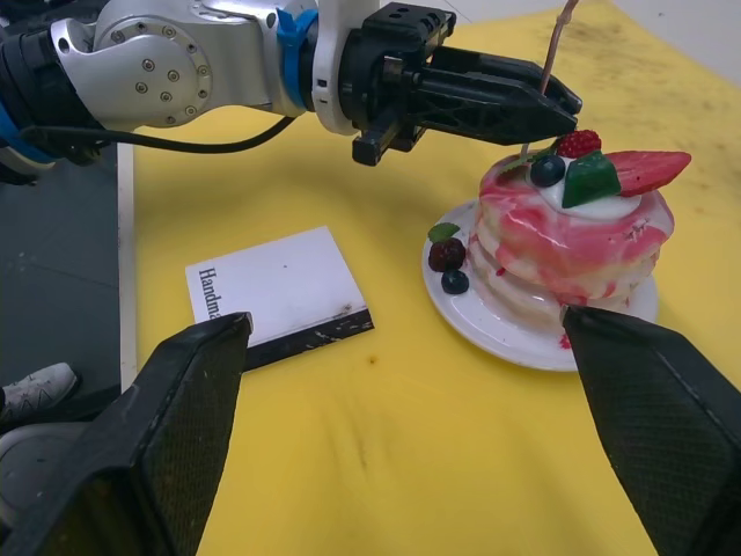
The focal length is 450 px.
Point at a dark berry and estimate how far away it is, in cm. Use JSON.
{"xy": [547, 172], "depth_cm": 19.3}
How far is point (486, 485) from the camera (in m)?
0.186
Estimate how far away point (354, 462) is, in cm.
19.2
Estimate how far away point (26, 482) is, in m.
0.295
